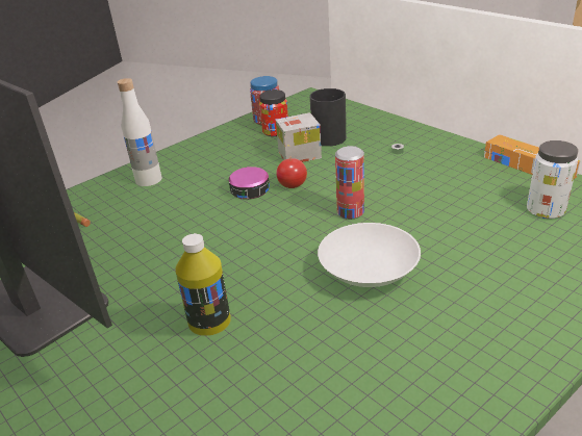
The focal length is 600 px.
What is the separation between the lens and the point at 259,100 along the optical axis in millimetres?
1524

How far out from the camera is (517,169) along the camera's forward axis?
127.8 centimetres

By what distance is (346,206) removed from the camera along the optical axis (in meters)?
1.149

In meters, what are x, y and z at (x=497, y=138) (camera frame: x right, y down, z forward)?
(0.447, -0.171, 1.320)

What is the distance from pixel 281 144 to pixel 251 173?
0.136 m

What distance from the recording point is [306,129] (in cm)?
134.1

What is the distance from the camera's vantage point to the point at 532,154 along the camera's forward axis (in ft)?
4.099

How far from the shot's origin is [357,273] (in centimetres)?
102.0

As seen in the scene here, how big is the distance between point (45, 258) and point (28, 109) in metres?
0.282

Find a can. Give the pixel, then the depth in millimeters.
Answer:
(350,182), 1119 millimeters

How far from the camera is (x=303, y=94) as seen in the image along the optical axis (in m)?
1.726

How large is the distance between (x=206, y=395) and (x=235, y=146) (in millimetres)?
781

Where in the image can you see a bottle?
[202,288]

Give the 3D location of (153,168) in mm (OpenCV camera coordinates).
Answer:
(-304, -110, 1330)

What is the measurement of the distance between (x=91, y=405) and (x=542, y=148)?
0.859 metres

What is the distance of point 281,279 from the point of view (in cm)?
102.7
